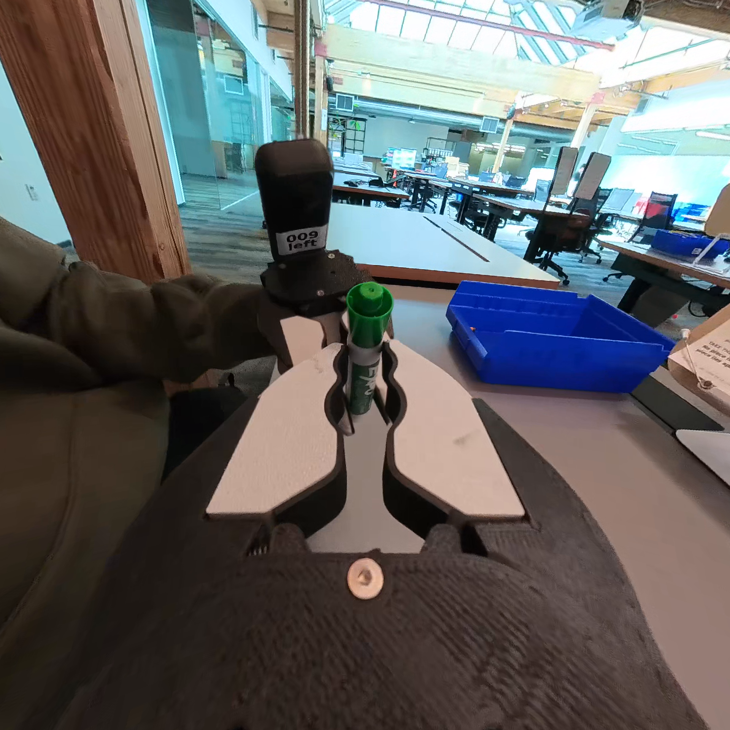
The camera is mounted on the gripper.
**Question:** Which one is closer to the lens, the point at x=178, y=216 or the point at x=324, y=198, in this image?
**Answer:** point at x=324, y=198

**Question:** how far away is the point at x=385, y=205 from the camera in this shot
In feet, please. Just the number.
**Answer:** 11.7

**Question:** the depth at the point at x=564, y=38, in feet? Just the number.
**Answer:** 15.3

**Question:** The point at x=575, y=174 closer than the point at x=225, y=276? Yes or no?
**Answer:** No.

